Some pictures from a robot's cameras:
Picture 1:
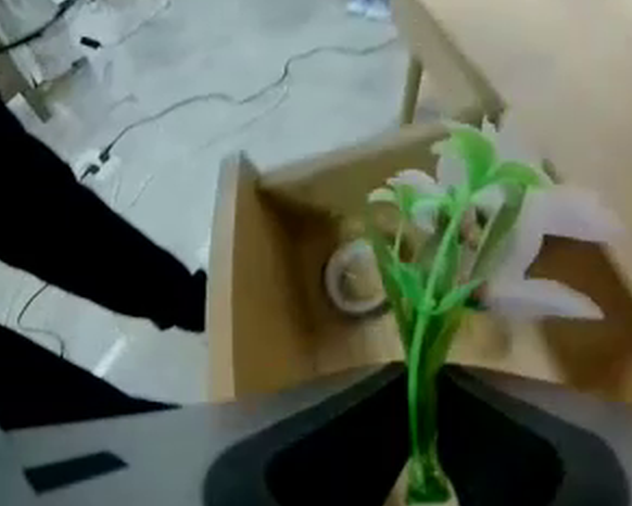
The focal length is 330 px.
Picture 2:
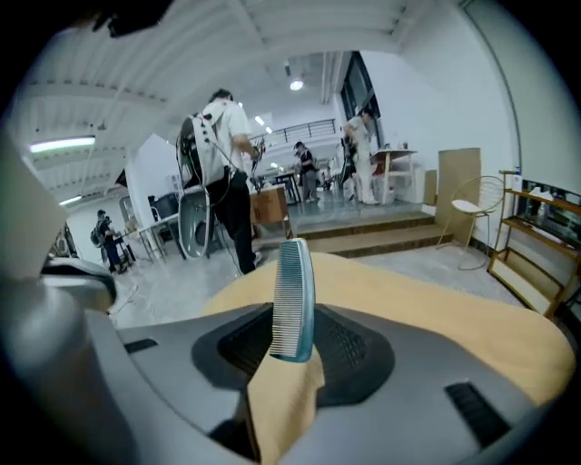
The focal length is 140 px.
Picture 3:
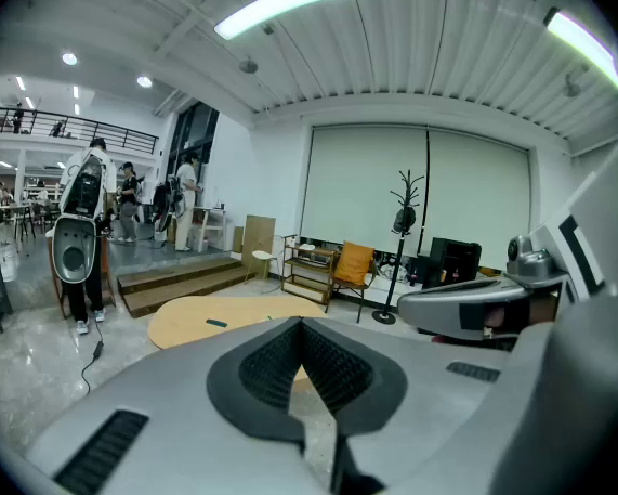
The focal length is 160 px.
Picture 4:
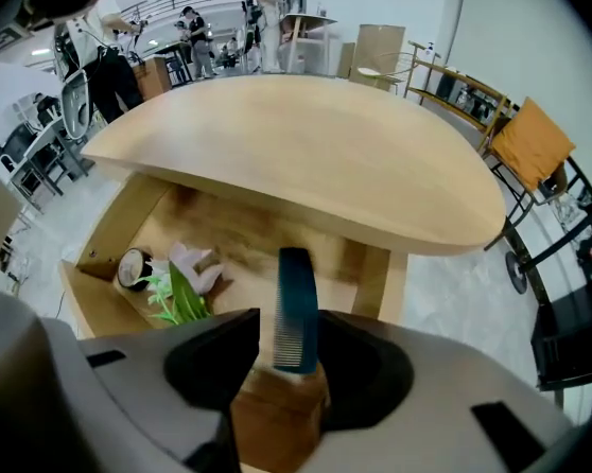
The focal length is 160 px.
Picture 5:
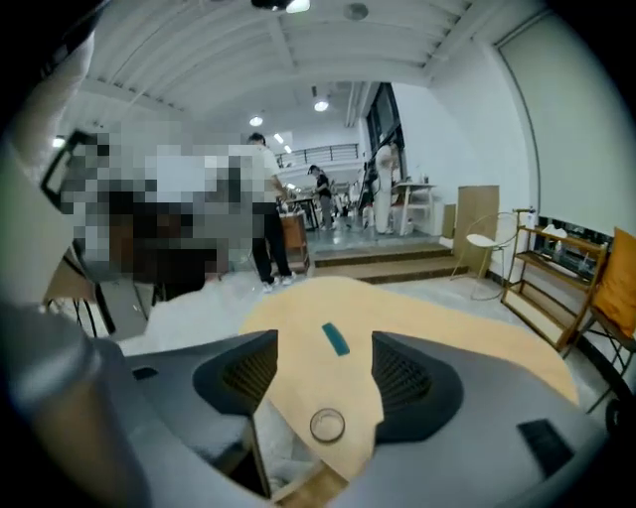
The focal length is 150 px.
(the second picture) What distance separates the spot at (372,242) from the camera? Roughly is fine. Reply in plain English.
That's 1.23 metres.
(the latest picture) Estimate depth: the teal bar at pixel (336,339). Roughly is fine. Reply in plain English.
Looks like 0.36 metres.
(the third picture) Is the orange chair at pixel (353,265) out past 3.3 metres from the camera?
no
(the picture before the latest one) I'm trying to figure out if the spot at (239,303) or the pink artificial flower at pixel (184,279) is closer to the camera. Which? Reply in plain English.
The pink artificial flower at pixel (184,279) is the nearer one.
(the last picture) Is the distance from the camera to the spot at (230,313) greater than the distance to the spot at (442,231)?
no
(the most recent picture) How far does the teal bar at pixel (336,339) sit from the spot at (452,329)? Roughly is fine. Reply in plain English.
Close to 0.32 metres.
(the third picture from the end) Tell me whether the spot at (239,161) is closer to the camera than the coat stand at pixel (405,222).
no
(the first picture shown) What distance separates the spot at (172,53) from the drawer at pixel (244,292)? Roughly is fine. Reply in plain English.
That's roughly 1.64 metres.
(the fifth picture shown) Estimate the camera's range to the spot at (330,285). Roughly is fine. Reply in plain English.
That's 0.63 metres.
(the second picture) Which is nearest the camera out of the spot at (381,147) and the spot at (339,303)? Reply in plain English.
Going with the spot at (339,303).
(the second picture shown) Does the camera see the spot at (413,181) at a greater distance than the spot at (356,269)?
yes
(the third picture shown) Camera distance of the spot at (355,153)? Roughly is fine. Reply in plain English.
It's roughly 2.16 metres from the lens.
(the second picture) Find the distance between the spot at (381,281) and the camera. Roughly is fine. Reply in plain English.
The depth is 0.32 metres.
